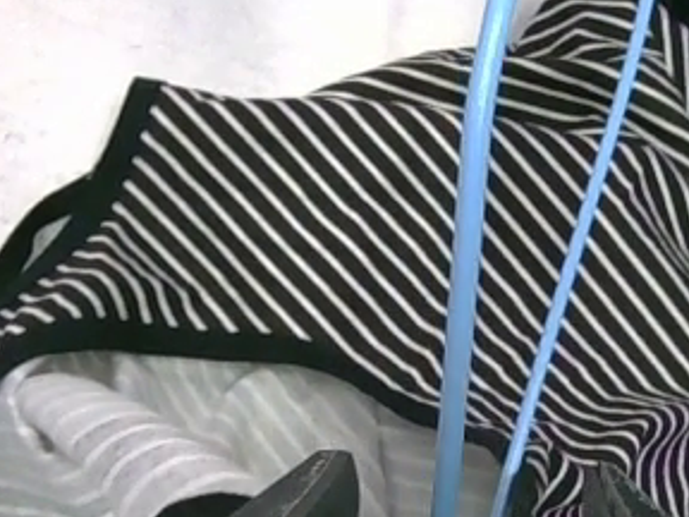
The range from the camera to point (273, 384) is 366 mm.
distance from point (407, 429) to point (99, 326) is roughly 119 mm
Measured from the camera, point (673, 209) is 382 mm away.
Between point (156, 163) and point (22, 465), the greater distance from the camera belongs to point (156, 163).
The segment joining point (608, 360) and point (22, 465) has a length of 215 mm.
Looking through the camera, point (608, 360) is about 357 mm away.
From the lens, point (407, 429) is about 353 mm away.
